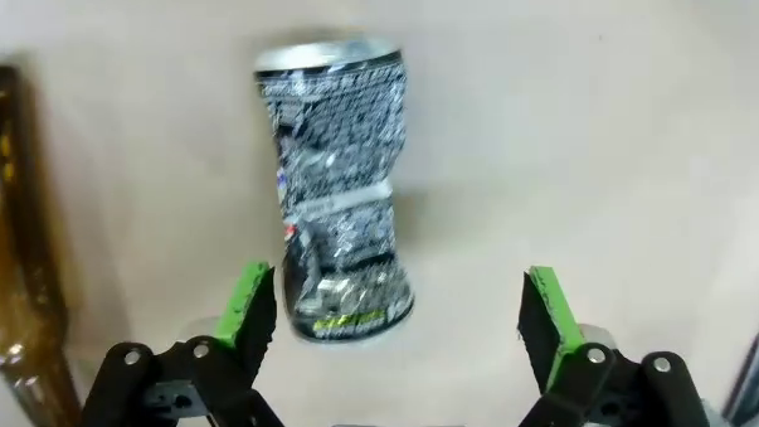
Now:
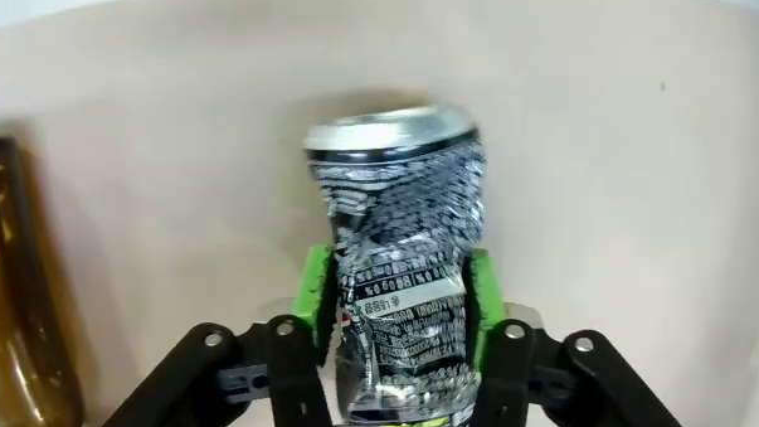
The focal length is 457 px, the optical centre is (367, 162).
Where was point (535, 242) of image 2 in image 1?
[469, 171]
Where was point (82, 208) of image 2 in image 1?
[70, 136]
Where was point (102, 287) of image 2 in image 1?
[85, 208]
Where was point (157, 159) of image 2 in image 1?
[139, 90]
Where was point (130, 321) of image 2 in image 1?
[109, 239]
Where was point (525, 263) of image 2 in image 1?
[460, 190]
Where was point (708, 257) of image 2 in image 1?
[639, 200]
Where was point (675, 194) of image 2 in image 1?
[604, 138]
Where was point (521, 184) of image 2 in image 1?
[456, 118]
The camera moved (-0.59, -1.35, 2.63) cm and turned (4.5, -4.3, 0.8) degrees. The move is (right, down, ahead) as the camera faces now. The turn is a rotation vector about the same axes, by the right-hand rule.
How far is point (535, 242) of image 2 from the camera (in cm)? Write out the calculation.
In image 1: (469, 171)
Lens distortion: too large to triangulate
Depth by eye ~ 17.7 cm
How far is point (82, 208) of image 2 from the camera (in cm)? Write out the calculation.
In image 1: (70, 136)
Lens distortion: too large to triangulate
Depth by eye ~ 15.0 cm
